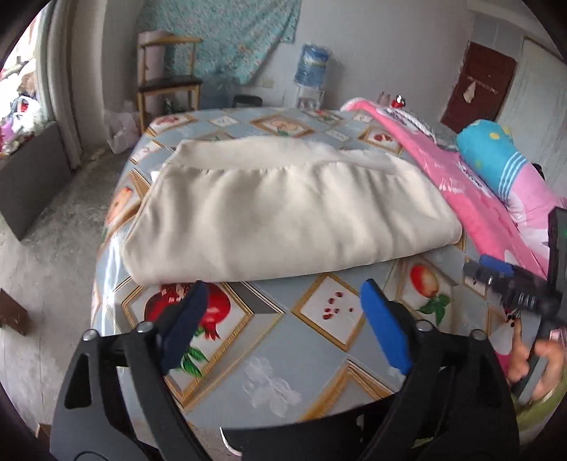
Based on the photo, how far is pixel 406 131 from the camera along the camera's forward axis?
2.108ft

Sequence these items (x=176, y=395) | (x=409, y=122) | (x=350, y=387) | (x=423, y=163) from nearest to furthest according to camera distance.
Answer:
(x=176, y=395) < (x=350, y=387) < (x=423, y=163) < (x=409, y=122)

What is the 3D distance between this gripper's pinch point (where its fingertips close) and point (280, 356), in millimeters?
84

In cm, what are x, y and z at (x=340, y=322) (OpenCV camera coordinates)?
(5.4, 9.4, 19.4)

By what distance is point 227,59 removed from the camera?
1.375 meters

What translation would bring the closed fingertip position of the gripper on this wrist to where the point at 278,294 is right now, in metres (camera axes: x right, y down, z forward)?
(-0.007, 0.031, 0.074)

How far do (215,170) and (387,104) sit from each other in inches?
48.76

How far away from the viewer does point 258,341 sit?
16.9 cm

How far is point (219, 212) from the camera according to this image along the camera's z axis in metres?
0.214

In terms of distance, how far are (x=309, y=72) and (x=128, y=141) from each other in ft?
4.842

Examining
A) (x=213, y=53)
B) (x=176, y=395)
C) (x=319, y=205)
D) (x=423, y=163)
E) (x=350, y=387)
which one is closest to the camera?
(x=176, y=395)

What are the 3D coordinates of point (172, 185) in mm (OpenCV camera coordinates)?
(-132, -48, 228)

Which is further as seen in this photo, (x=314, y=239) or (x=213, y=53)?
(x=213, y=53)

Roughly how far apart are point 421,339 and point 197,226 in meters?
0.198

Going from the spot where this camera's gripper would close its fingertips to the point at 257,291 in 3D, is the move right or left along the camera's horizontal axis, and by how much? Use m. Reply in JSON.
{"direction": "left", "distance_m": 0.026}

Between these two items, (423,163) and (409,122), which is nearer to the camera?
(423,163)

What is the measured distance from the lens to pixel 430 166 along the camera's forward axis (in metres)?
0.501

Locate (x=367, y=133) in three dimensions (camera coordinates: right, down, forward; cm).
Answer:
(24.1, -27.1, 56.6)

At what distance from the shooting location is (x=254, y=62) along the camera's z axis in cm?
144.1

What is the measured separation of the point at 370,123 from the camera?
2.000 feet

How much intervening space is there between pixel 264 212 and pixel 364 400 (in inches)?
8.67

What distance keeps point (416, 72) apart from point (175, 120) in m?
2.651

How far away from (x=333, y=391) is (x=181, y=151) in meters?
0.358

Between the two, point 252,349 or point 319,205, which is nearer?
point 252,349

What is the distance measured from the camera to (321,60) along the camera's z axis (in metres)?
1.382

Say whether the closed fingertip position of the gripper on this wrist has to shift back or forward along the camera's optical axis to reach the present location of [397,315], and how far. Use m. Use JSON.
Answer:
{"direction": "back", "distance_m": 0.050}

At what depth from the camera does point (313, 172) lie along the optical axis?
281mm
